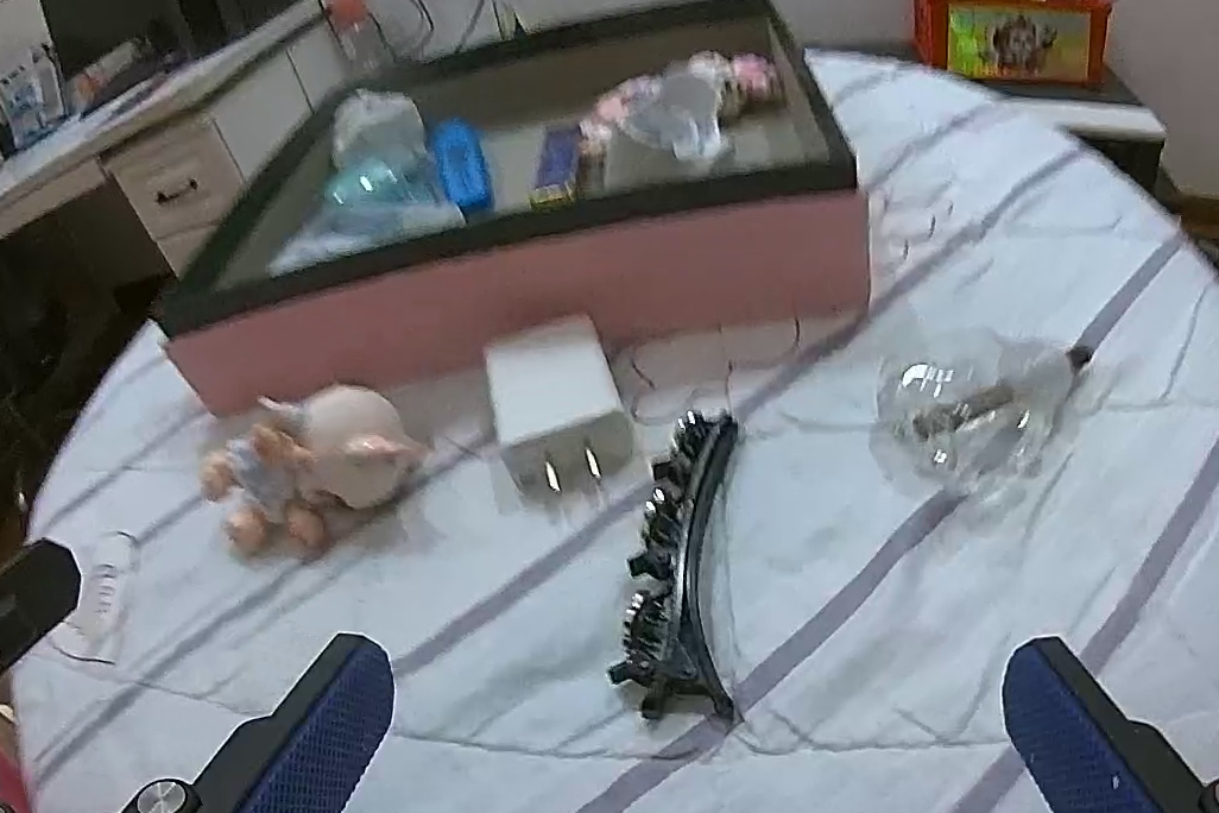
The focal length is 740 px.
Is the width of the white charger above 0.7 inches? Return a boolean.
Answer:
true
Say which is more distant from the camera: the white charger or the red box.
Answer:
red box
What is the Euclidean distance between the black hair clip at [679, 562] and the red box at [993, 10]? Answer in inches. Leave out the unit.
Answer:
45.8
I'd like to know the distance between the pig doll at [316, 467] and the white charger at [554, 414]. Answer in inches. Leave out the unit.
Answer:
3.1
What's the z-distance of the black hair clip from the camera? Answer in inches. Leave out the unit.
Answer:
7.3
